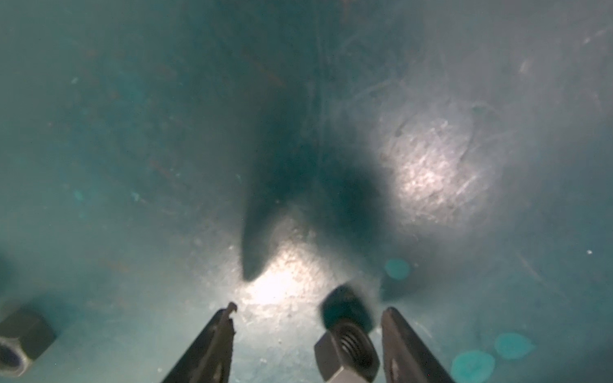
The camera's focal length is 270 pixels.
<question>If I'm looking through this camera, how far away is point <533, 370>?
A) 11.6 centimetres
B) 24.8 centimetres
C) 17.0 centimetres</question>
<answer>A</answer>
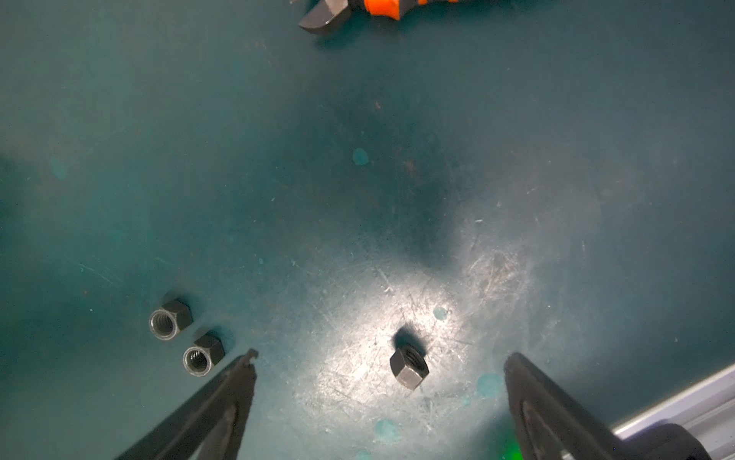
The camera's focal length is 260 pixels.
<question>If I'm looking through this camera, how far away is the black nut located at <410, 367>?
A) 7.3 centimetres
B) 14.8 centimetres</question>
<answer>B</answer>
